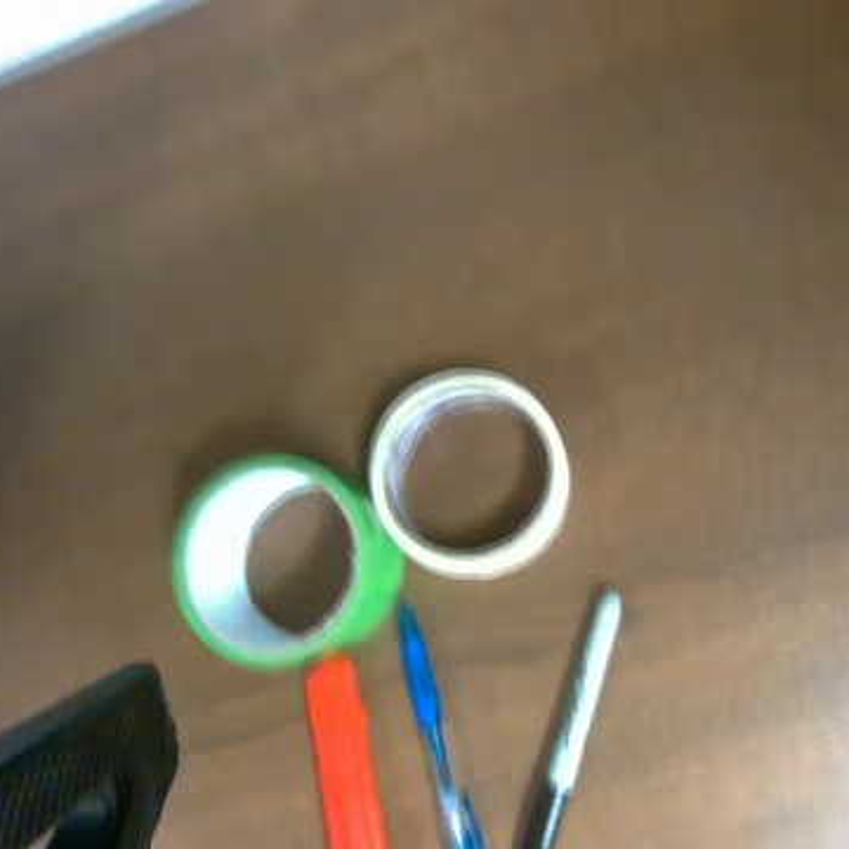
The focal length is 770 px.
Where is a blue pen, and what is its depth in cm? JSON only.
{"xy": [458, 814], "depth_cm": 34.4}
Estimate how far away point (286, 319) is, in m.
0.403
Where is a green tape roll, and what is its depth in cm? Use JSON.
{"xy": [270, 479], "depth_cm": 35.3}
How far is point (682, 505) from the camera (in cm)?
36.2
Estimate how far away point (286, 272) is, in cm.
40.7
